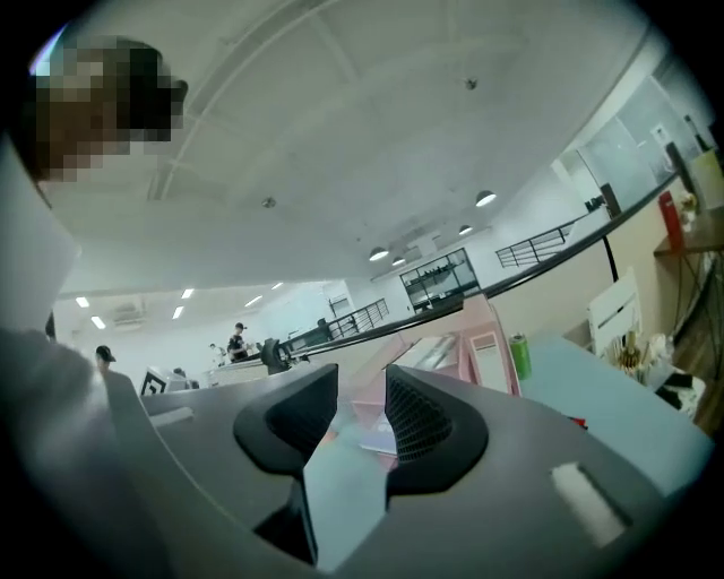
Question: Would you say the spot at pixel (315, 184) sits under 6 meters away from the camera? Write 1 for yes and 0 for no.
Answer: 1

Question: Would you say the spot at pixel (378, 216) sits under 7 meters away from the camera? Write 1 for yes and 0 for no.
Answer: 1

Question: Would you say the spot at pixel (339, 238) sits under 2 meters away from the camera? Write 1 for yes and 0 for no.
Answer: 0

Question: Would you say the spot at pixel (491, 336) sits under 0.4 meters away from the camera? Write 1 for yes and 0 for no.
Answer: 1

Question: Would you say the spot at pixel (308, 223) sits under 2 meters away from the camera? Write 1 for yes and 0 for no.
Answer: 0

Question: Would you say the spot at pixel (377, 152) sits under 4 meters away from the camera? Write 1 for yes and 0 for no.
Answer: 1

